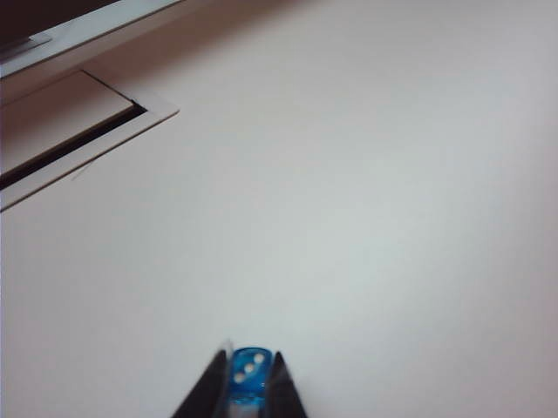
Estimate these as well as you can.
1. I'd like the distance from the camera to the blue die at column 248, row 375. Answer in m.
Looks like 0.100 metres.
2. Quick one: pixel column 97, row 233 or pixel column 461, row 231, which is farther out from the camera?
Pixel column 97, row 233 is deeper.
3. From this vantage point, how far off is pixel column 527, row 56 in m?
Roughly 0.213 metres from the viewpoint.
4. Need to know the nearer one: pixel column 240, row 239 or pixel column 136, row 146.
Pixel column 240, row 239 sits closer.
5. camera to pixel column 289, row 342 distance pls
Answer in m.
0.118 metres, roughly.
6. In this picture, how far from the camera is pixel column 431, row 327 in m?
Looks like 0.116 metres.
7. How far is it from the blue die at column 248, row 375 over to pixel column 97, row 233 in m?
Around 0.096 metres, point to point.
